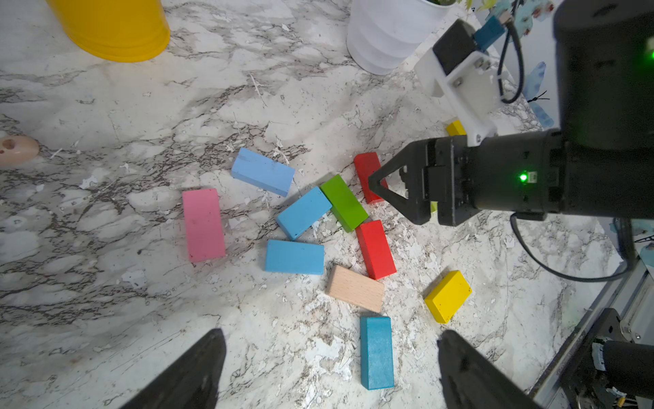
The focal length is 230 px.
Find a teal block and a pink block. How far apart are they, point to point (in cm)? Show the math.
Teal block: pixel (376, 352), depth: about 22.9 cm
Pink block: pixel (203, 225), depth: about 20.6 cm
Difference across the image: about 20.0 cm
Depth difference = 22.9 - 20.6 = 2.3 cm
Total distance = sqrt(difference across the image^2 + depth difference^2) = sqrt(20.0^2 + 2.3^2) = 20.1 cm
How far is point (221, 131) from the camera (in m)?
0.254
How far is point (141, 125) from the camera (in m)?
0.227
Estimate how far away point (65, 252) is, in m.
0.182
